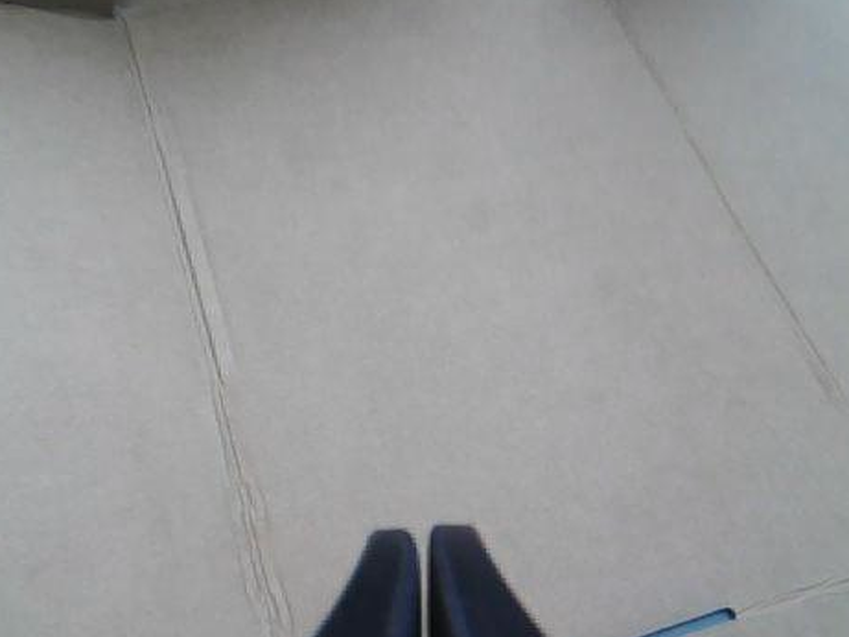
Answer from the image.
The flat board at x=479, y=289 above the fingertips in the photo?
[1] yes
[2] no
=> 1
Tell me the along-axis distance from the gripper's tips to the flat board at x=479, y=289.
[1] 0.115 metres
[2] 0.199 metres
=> 2
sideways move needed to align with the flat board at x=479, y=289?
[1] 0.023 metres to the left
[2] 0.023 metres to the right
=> 2
